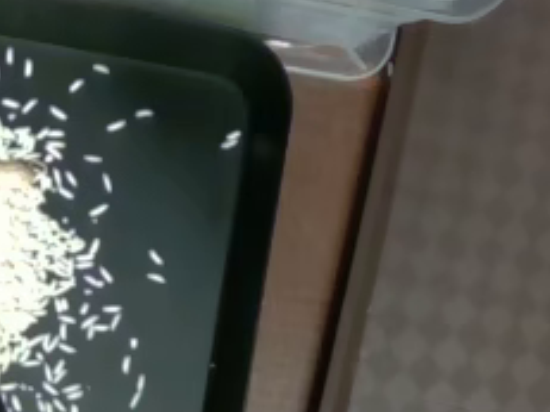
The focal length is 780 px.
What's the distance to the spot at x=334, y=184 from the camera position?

Its depth is about 31.4 centimetres.

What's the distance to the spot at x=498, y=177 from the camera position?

Its depth is about 32.4 centimetres.

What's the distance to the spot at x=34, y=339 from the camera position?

Its depth is about 29.4 centimetres.

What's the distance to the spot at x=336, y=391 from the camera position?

Its depth is about 31.2 centimetres.

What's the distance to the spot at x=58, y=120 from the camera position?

Its depth is about 29.5 centimetres.

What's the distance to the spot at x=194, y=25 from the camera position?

Its depth is about 28.4 centimetres.

